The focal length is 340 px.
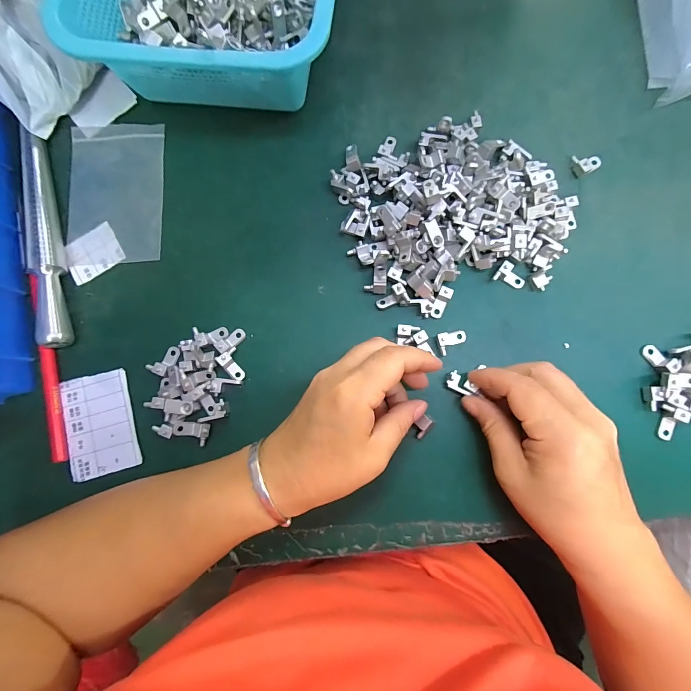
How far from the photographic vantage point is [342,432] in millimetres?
185

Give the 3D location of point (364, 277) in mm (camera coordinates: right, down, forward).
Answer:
(15, -55, 274)

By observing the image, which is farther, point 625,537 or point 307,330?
point 307,330

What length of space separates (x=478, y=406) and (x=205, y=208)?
267 millimetres

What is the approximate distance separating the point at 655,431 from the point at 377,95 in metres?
0.35

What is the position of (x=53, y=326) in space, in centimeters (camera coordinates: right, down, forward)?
(-22.5, -1.5, 26.2)

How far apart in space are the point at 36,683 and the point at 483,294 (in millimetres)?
334

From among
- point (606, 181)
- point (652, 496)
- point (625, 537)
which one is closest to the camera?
point (625, 537)

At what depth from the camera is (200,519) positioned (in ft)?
0.63

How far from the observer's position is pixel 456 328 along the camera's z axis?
263 mm

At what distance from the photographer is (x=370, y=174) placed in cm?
27.3

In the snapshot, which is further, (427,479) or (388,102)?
(388,102)

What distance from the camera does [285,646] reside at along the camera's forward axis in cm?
16.2

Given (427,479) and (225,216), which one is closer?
(427,479)

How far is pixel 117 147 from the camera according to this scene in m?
0.29

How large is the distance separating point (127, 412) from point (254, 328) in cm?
11.8

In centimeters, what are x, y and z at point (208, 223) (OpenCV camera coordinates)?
(-11.4, -10.1, 28.3)

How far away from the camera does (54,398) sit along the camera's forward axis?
0.27m

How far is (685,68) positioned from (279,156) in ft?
1.07

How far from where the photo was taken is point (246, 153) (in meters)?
0.29

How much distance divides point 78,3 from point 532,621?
0.59 meters

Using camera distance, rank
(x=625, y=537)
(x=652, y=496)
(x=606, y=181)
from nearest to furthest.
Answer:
(x=625, y=537)
(x=652, y=496)
(x=606, y=181)

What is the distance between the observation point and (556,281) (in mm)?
263
